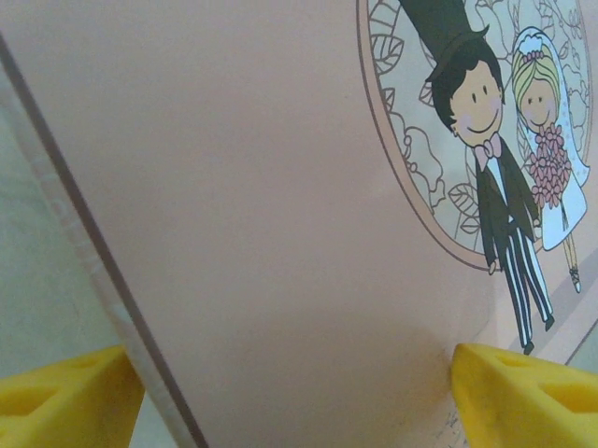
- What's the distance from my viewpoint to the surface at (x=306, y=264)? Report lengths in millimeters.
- 78 mm.
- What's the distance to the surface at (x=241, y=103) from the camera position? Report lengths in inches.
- 2.8 in.
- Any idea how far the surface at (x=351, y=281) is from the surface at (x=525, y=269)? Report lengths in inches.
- 2.9 in.
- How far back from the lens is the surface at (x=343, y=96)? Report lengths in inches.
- 3.3 in.
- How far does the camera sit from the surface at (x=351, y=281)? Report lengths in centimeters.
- 8.3 cm.
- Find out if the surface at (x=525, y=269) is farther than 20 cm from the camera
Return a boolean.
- False
